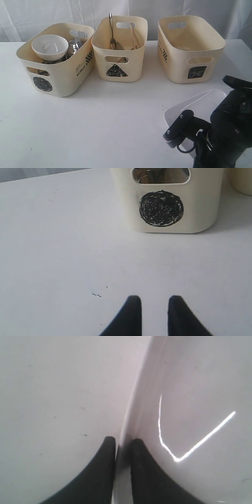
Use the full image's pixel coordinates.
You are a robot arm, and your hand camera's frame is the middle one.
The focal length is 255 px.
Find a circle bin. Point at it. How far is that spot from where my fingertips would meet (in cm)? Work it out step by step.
Where the fingertips would meet: pixel (154, 314), depth ≈ 12.0 cm
Circle bin: pixel (162, 210), depth ≈ 40.0 cm
Ahead = object depth − fingertip depth = 40.0 − 12.0 = 28.0 cm
Right of the fingertips ≈ 1.6 cm
Down from the fingertips ≈ -8.7 cm
Distance = √(ahead² + right² + down²) = √(28.0² + 1.6² + (-8.7)²) = 29.4 cm
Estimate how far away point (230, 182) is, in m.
0.536
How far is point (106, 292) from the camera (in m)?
0.354
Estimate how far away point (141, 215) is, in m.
0.415
